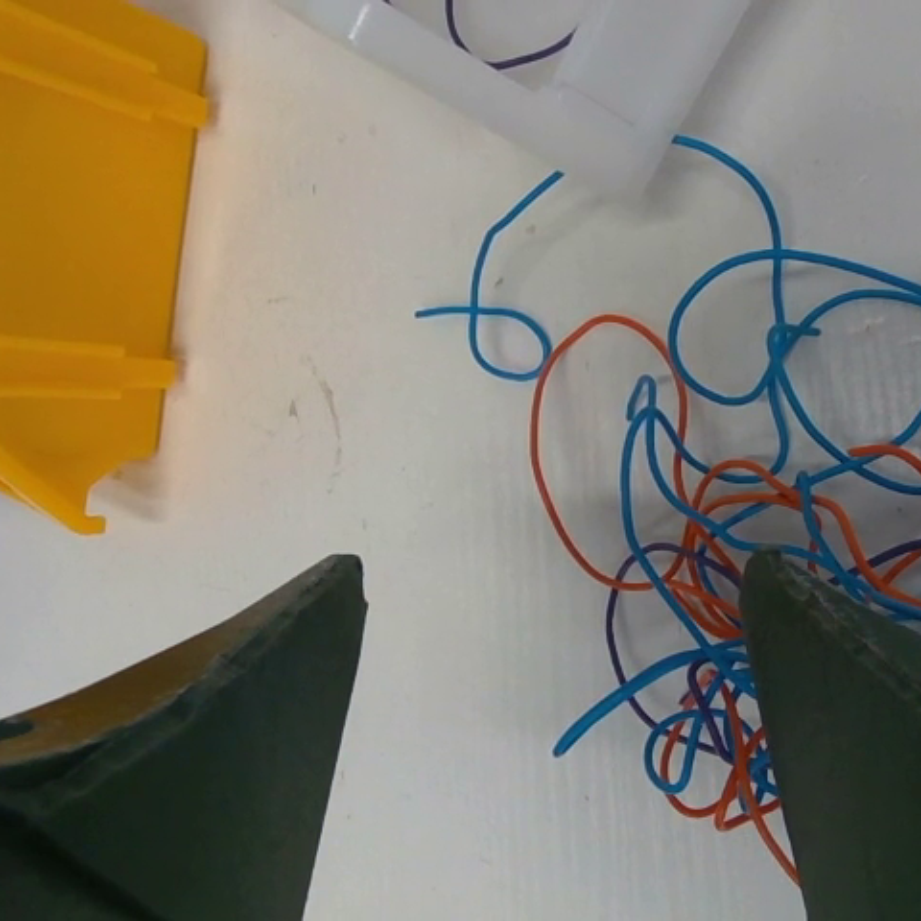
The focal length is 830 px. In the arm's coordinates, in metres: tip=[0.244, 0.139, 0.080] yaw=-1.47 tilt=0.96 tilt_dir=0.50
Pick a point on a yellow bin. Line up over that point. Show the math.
Yellow bin: at (6, 123)
Going straight down, the gripper lands at: (681, 535)
Offset right in the picture ≈ -0.171 m
Offset up in the picture ≈ 0.112 m
Picture right, in the arm's axes = (cos(yaw), sin(yaw)) = (cos(-1.47), sin(-1.47)) = (0.101, -0.995)
Picture up, in the arm's axes = (-sin(yaw), cos(yaw)) = (0.995, 0.101)
Move = offset right * picture right + offset up * picture up = -0.171 * (0.101, -0.995) + 0.112 * (0.995, 0.101) = (0.094, 0.181) m
Goal = tip + move = (0.244, 0.139) + (0.094, 0.181) = (0.338, 0.320) m
Length of the move = sqrt(0.094^2 + 0.181^2) = 0.204 m
Lined up already (within 0.02 m)? 0.204 >= 0.02, so no
